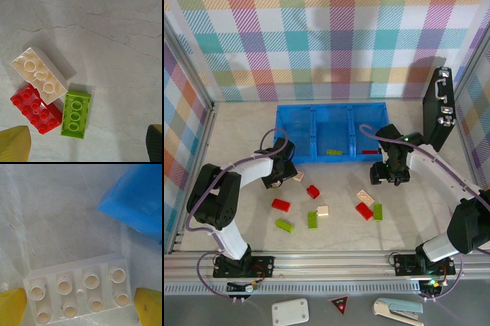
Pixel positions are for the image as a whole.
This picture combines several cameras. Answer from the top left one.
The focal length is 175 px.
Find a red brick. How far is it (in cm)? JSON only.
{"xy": [36, 110], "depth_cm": 21.4}
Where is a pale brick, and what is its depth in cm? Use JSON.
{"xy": [39, 75], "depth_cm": 19.6}
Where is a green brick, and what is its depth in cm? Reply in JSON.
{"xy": [75, 114], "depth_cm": 22.5}
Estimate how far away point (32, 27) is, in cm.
19.9
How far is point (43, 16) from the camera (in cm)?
19.4
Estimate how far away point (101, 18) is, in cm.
19.1
